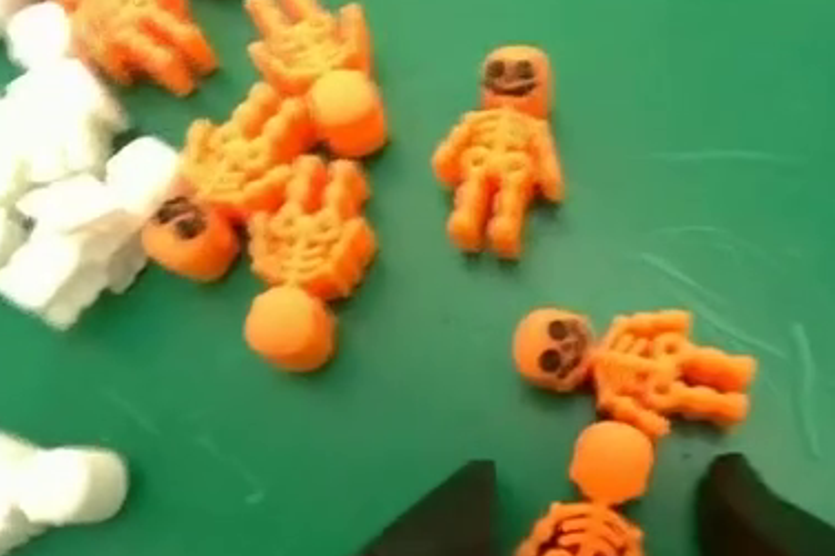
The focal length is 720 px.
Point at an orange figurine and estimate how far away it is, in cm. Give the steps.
Location: (492, 160)
Opposite edges: (486, 58), (507, 258)
Span in the image = sqrt((507 - 486)^2 + (258 - 58)^2) = 201 px
Actual span ≈ 3.4 cm
Distance from the camera = focal length * actual span / span in the image = 720 * 3.4 / 201 = 12.2 cm
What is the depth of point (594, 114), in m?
0.123
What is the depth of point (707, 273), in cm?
11.5
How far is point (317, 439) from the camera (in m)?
0.115
